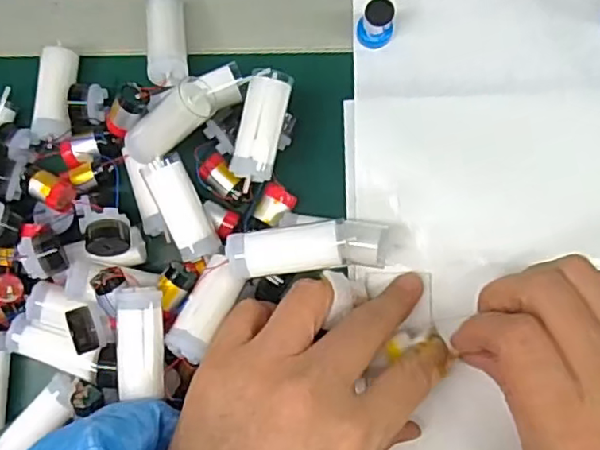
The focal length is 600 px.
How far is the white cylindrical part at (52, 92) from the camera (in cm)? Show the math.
Endpoints: (61, 45), (49, 139)
Actual span ≈ 5.2 cm
Apparent span = √((61 - 49)² + (139 - 45)²) = 95 px
Depth = focal length · actual span / apparent span = 600 · 5.2 / 95 = 32.8 cm
